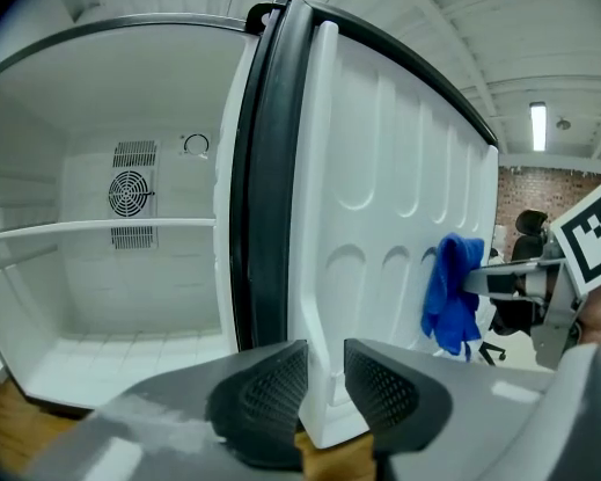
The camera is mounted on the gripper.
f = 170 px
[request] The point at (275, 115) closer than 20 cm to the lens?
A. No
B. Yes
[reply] B.
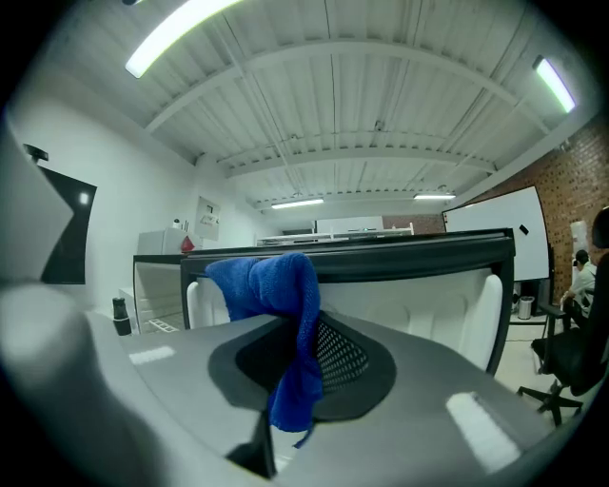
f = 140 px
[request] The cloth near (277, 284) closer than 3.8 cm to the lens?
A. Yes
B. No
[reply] B.
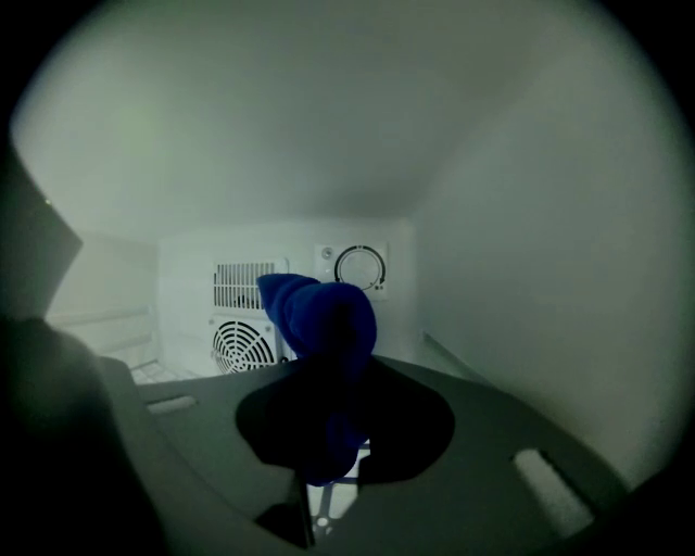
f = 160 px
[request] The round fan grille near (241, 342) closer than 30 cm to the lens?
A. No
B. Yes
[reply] B.
